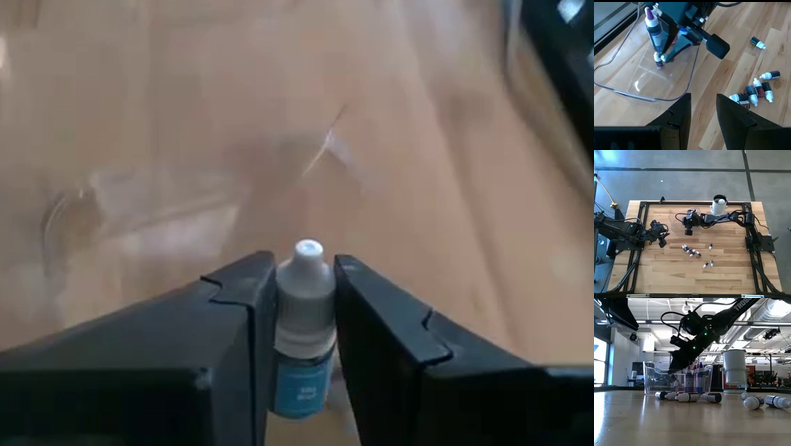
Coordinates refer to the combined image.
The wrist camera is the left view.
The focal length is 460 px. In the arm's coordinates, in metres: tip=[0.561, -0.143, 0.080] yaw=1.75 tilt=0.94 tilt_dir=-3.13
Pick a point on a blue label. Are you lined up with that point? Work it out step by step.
Blue label: at (301, 387)
Spot straight below the gripper: (309, 269)
Gap right in the image ≈ -0.002 m
Gap up in the image ≈ -0.026 m
Image right, in the arm's axes = (cos(yaw), sin(yaw)) = (cos(1.75), sin(1.75)) = (-0.178, 0.984)
Image up, in the arm's axes = (-sin(yaw), cos(yaw)) = (-0.984, -0.178)
Move = gap right × image right + gap up × image up = -0.002 × (-0.178, 0.984) + (-0.026) × (-0.984, -0.178) = (0.026, 0.003) m
Target = tip + move = (0.561, -0.143) + (0.026, 0.003) = (0.587, -0.140) m
Distance to move = √(0.026² + 0.003²) = 0.026 m
Lined up (within 0.02 m)? 0.026 ≥ 0.02, so no
